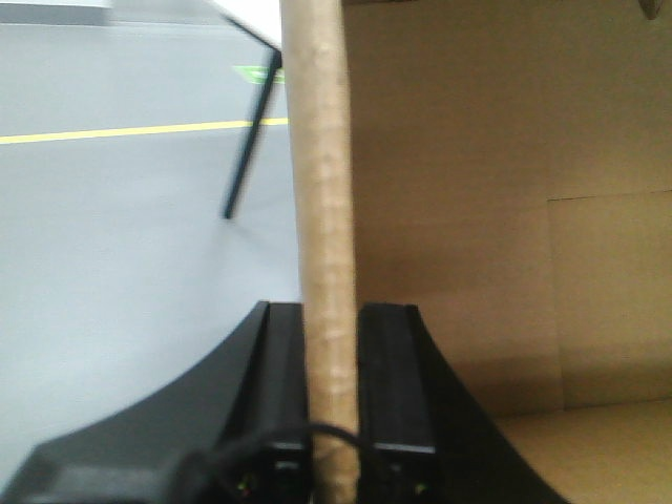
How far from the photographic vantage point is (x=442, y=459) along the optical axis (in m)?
0.072

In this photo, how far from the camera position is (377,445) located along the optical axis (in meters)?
0.077

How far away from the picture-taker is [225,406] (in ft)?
0.251

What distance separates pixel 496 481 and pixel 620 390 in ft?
1.021

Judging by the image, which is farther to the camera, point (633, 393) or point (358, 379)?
point (633, 393)

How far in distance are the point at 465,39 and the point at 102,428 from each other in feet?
0.958

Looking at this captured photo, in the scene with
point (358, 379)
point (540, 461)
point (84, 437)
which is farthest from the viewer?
point (540, 461)

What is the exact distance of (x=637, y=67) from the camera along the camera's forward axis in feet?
1.032

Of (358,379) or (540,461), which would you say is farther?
(540,461)

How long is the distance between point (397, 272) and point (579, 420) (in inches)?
5.46

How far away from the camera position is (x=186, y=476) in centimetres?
6.1

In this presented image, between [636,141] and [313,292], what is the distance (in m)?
0.310

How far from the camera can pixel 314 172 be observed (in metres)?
0.089

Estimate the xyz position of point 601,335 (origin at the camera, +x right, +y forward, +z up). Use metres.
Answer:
(0.170, 0.322, -0.065)

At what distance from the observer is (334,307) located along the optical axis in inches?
3.60

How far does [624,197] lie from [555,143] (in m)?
0.058

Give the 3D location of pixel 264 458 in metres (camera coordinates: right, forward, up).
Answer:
(-0.009, 0.080, -0.035)

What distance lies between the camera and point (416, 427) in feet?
0.256

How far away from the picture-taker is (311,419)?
88mm

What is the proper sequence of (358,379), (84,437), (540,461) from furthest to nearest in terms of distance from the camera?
(540,461) > (358,379) > (84,437)

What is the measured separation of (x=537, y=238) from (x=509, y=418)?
110 mm

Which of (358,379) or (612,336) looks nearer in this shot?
(358,379)

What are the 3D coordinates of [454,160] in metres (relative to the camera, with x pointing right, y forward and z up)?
(0.076, 0.305, 0.040)
